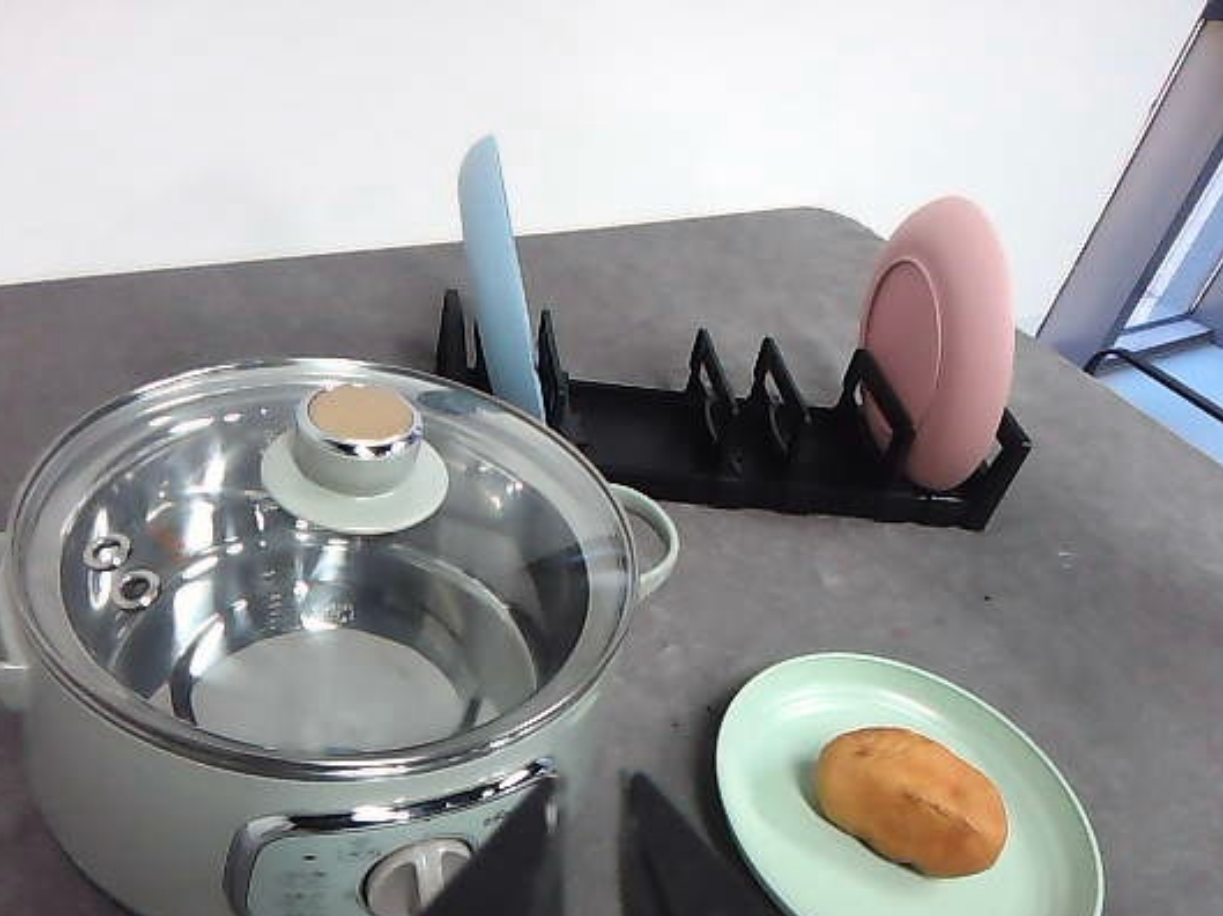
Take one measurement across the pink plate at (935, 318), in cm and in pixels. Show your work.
Real size ≈ 19.6 cm
Edge pixels: (937, 200), (937, 489)
Size in pixels = 489 - 200 = 289 px
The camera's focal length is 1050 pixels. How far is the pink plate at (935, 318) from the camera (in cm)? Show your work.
Distance from the camera = focal length × real size / size in pixels = 1050 × 19.6 / 289 = 71.2 cm
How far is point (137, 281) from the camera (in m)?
0.799
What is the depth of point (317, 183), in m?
0.848
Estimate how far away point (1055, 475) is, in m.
0.886
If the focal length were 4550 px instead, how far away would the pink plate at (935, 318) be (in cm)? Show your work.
Distance from the camera = focal length × real size / size in pixels = 4550 × 19.6 / 289 = 308.6 cm
